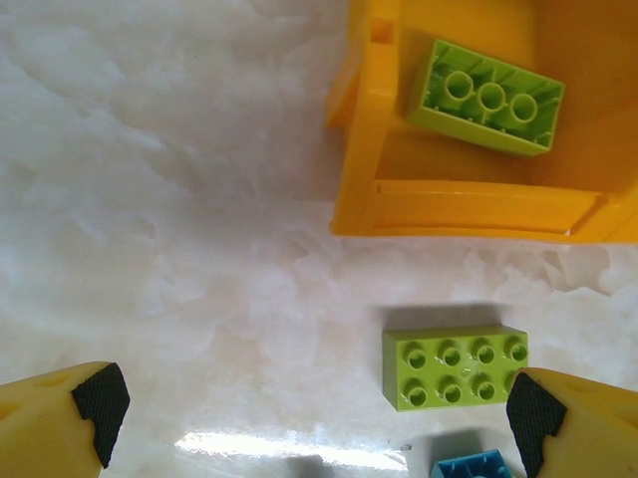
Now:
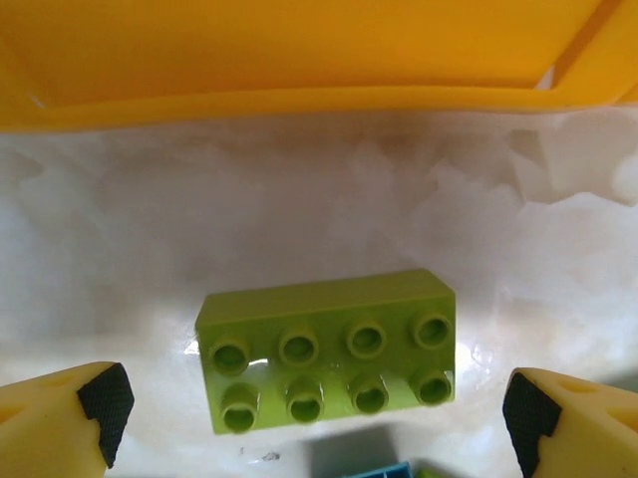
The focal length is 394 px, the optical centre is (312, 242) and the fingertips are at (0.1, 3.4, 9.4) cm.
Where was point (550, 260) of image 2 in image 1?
[569, 325]
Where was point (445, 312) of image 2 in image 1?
[524, 343]
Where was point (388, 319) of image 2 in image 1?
[495, 344]
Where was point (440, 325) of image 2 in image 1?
[521, 350]
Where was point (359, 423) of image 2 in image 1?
[462, 426]
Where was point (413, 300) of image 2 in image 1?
[508, 335]
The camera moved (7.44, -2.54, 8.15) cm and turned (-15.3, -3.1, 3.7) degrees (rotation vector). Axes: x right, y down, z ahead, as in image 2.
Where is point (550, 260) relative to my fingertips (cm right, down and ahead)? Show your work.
Same point in image 1: (569, 325)
Lens distortion: small
With the camera's turn undone = (569, 325) rotated by (15.3, 3.1, -3.7) degrees = (598, 202)
Disparity in y = 202 - 260 = -58 px
Pixels from centre = 202 - 242 = -40 px
Depth = (focal length * move down - pixels from centre * move ahead) / disparity = (394 * (-2.54) - (-40) * 8.15) / (-58) = (-1000.76 - (-326)) / (-58) = -674.76 / (-58) = 11.6 cm
Right of the camera = (x - centre x) * depth / focal length = (550 - 312) * 11.6 / 394 = 7.0 cm
Down from the camera = (y - centre y) * depth / focal length = (260 - 242) * 11.6 / 394 = 0.5 cm
From the fingertips = (right, down, depth) - fingertips = (7.0, 0.5, 11.6) - (0.1, 3.4, 9.4) = (6.9, -2.9, 2.2) cm
Would the fingertips close on that exact spot? no
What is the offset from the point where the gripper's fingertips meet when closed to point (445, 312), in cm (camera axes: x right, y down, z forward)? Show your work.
Same point in image 1: (524, 343)
Lens distortion: small
With the camera's turn undone = (524, 343) rotated by (15.3, 3.1, -3.7) degrees = (549, 223)
Disparity in x = 549 - 445 = 104 px
Pixels from centre = 549 - 312 = 237 px
Depth = (focal length * move right - pixels from centre * move ahead) / disparity = (394 * 7.44 - 237 * 8.15) / 104 = (2931.36 - 1931.55) / 104 = 999.81 / 104 = 9.6 cm
Right of the camera = (x - centre x) * depth / focal length = (445 - 312) * 9.6 / 394 = 3.2 cm
Down from the camera = (y - centre y) * depth / focal length = (312 - 242) * 9.6 / 394 = 1.7 cm
From the fingertips = (right, down, depth) - fingertips = (3.2, 1.7, 9.6) - (0.1, 3.4, 9.4) = (3.1, -1.7, 0.2) cm
Would the fingertips close on that exact spot? maybe
